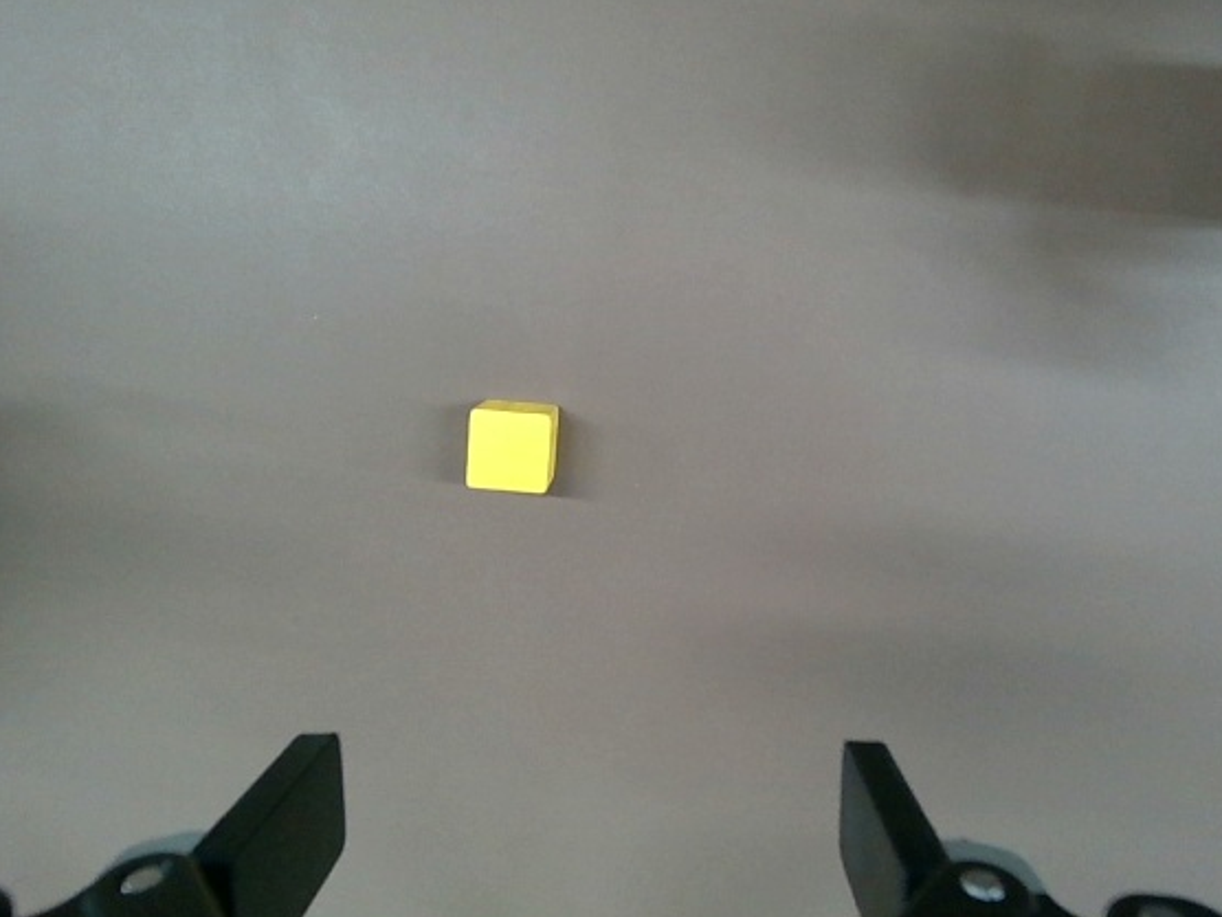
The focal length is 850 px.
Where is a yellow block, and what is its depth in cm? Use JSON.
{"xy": [513, 451], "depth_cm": 51.3}
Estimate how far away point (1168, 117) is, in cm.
53.1
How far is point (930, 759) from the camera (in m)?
0.610
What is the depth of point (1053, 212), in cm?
54.1
